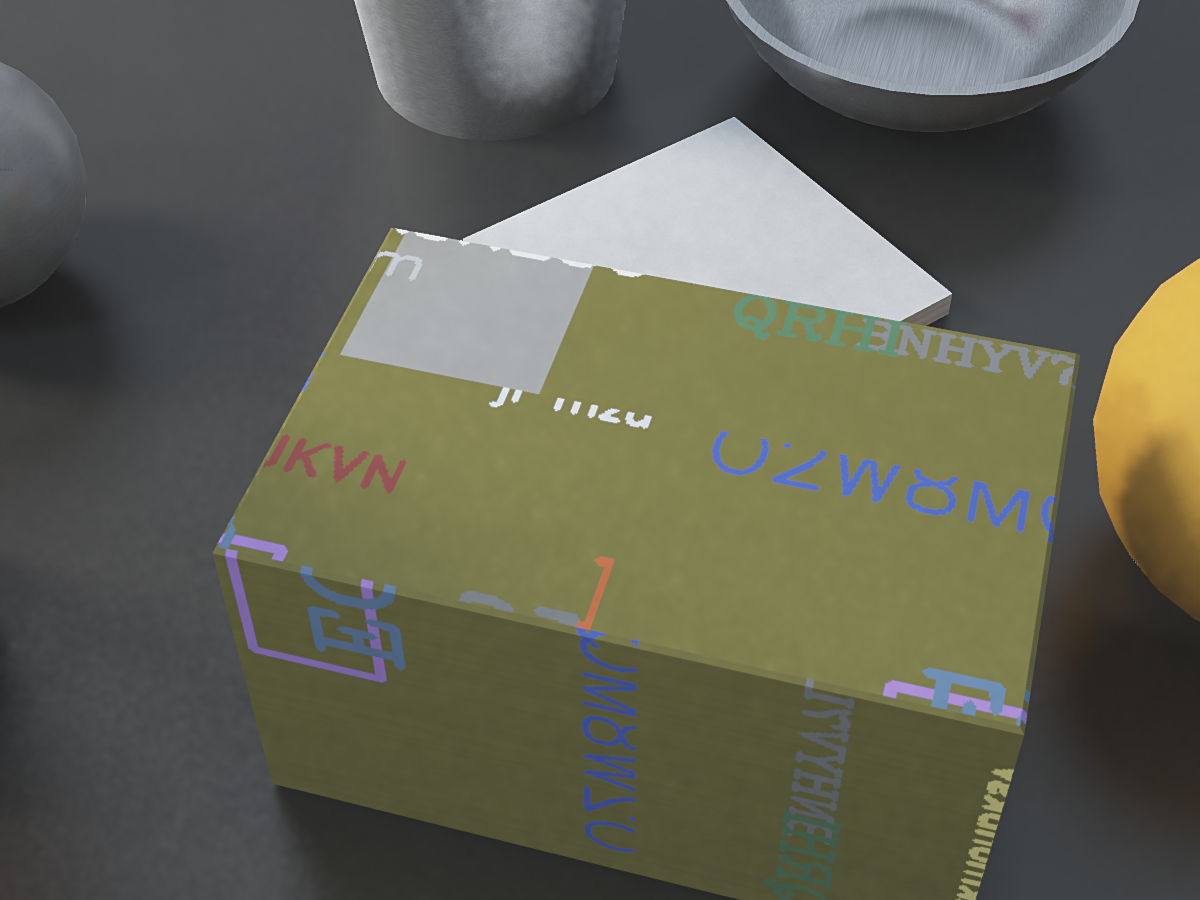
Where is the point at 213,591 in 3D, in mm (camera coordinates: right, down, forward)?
(-75, 27, 351)

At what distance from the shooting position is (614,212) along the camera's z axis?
417mm

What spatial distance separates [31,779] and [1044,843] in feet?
0.586

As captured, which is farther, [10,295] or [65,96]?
[65,96]

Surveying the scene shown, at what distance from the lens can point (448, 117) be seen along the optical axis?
0.441 meters

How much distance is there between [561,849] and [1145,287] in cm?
19.4

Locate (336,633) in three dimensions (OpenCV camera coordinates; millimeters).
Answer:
(-41, 28, 280)

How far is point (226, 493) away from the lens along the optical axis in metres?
0.368

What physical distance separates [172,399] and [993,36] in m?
0.230

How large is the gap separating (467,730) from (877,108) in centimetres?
19.8

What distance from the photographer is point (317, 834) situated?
0.315 m

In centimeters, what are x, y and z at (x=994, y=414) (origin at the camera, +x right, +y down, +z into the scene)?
(6.3, -0.6, 29.0)

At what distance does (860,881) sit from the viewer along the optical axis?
290 millimetres

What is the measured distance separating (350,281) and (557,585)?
163 mm

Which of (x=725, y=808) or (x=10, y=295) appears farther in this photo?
(x=10, y=295)

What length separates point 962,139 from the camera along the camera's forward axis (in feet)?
1.458

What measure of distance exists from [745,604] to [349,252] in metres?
0.185

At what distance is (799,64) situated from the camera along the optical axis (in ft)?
1.369

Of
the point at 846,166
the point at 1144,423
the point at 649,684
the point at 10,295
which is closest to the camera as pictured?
the point at 649,684

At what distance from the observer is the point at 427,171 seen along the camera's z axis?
1.435 feet

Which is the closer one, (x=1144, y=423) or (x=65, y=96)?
(x=1144, y=423)

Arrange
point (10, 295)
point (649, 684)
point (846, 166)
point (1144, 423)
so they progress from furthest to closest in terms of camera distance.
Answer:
point (846, 166)
point (10, 295)
point (1144, 423)
point (649, 684)

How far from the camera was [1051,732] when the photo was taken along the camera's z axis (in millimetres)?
328
